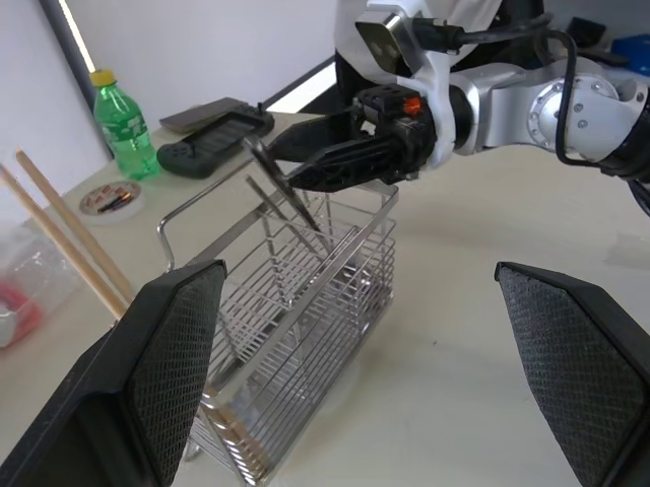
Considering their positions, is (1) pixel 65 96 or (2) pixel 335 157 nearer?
(2) pixel 335 157

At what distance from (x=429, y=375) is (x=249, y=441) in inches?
6.17

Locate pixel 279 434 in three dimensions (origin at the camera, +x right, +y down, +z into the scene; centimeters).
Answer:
(-3.4, 14.4, 30.3)

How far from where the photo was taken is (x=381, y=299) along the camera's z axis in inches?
14.58

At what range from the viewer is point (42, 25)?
0.74 metres

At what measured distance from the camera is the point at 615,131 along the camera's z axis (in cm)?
25.5

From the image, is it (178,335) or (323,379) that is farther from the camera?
(323,379)

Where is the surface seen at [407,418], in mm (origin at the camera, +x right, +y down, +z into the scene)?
(64, 133, 307)

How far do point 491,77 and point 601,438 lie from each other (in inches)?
10.50

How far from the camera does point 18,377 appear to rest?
14.54 inches

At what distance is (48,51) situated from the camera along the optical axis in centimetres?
75.9

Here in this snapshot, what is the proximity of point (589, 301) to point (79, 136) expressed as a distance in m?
0.98

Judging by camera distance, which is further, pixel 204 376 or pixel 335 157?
pixel 335 157

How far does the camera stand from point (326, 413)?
1.039ft

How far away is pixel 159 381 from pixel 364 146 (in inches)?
8.08

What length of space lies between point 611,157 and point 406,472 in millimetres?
258

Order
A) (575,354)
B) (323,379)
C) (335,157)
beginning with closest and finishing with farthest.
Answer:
1. (575,354)
2. (335,157)
3. (323,379)

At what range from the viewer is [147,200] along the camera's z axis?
590mm

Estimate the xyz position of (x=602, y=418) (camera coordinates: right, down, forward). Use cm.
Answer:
(4.6, 2.9, 6.5)

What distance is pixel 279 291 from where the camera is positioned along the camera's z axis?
1.228 feet

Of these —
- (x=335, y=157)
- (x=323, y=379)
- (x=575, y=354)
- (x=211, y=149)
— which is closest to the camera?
(x=575, y=354)

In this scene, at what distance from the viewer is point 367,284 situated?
1.165ft
